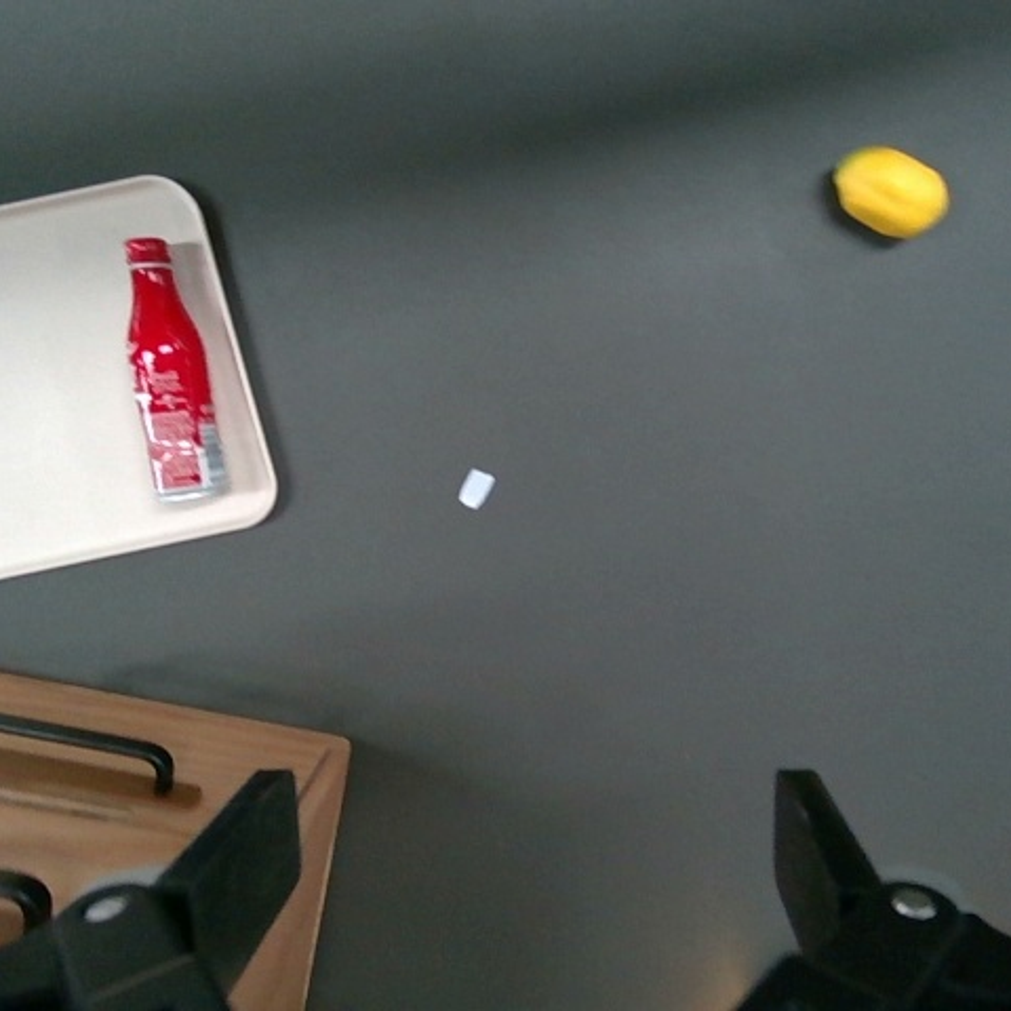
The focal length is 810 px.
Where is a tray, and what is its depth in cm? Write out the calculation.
Location: (24, 458)
Endpoints: (15, 204), (89, 559)
Apparent size = sqrt((89 - 15)^2 + (559 - 204)^2) = 363 px
Physical size ≈ 27.0 cm
Distance = focal length * physical size / apparent size = 810 * 27.0 / 363 = 60.2 cm
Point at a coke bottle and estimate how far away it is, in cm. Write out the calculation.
Location: (173, 388)
Endpoints: (147, 238), (191, 498)
Apparent size = sqrt((191 - 147)^2 + (498 - 238)^2) = 264 px
Physical size ≈ 19.0 cm
Distance = focal length * physical size / apparent size = 810 * 19.0 / 264 = 58.3 cm
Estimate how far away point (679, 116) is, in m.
0.61
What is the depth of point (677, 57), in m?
0.60
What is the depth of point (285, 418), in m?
0.63
